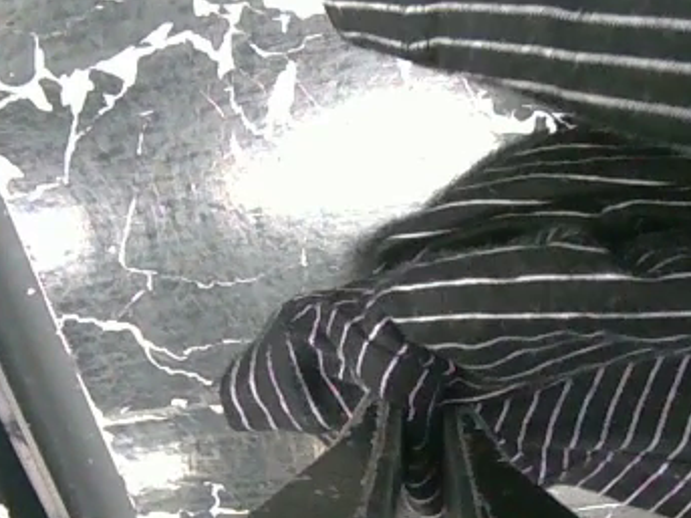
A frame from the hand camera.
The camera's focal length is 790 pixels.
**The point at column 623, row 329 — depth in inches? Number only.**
4

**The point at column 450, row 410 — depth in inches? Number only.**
5

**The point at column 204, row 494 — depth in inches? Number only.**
8

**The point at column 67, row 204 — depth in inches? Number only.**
8

